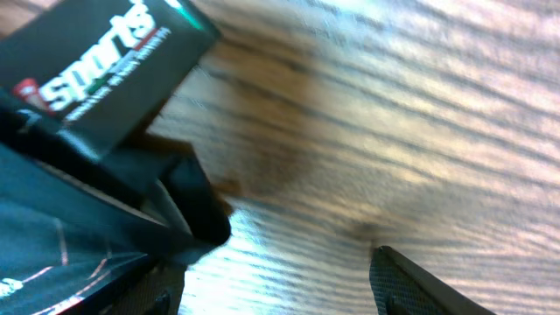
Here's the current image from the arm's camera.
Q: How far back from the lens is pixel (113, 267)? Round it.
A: Roughly 3 inches.
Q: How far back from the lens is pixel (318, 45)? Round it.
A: Roughly 3 inches.
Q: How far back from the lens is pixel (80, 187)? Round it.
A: Roughly 3 inches.
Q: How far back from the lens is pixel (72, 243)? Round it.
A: Roughly 3 inches.
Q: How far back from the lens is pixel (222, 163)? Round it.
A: Roughly 3 inches.
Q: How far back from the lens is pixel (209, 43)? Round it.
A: Roughly 3 inches.
